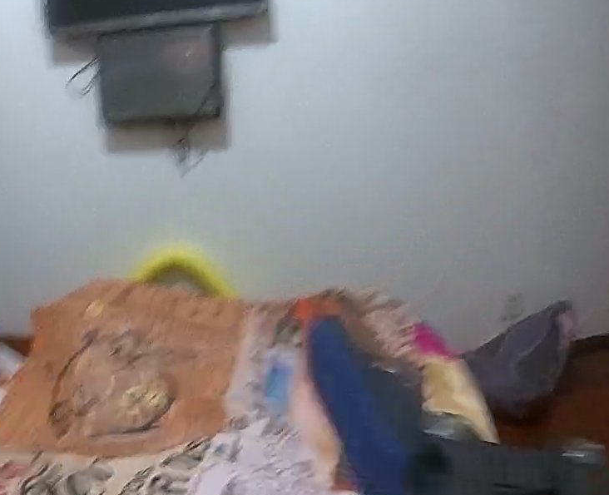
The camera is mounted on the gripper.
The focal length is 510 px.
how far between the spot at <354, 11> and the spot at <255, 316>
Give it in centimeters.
102.6 centimeters

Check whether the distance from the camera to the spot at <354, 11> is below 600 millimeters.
no

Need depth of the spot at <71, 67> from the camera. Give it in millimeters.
1500 millimeters

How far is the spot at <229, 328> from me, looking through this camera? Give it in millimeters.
1023 millimeters

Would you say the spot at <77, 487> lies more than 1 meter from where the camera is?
no

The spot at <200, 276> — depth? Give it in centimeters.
169.5 centimeters

